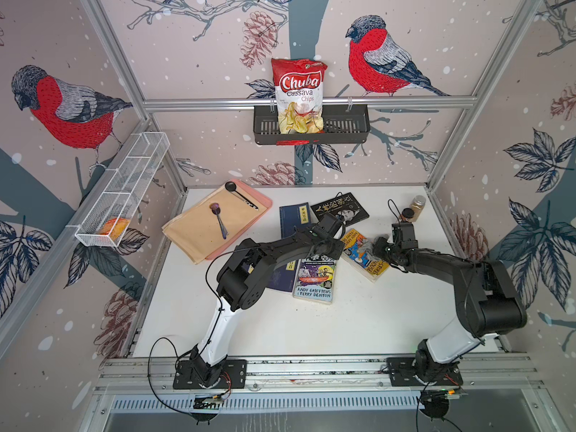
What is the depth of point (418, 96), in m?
0.963
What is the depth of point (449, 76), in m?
0.906
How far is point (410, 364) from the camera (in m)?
0.755
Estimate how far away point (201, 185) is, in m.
1.269
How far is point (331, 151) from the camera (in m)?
1.170
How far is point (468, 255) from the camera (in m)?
1.032
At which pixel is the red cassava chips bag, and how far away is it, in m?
(300, 94), 0.830 m
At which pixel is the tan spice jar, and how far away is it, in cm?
(417, 204), 103.2 cm
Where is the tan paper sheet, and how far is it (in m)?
(196, 232), 1.068 m
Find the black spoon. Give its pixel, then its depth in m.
(230, 186), 1.220 m
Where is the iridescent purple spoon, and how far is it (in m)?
(215, 207), 1.146 m
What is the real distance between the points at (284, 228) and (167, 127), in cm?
62.1
